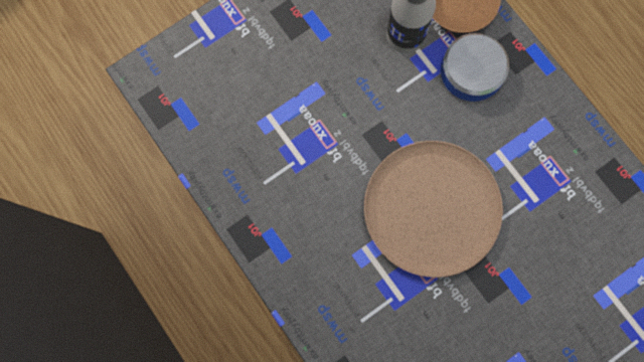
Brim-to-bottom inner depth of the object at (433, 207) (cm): 1.1 centimeters
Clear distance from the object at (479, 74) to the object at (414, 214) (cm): 6.5 centimeters
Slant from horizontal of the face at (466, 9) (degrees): 0 deg
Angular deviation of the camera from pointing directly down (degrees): 11 deg
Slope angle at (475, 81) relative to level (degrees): 0 deg
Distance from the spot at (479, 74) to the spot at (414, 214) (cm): 19.9 centimeters
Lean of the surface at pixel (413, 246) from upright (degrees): 90 deg
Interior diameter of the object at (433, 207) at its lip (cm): 17.2 centimeters
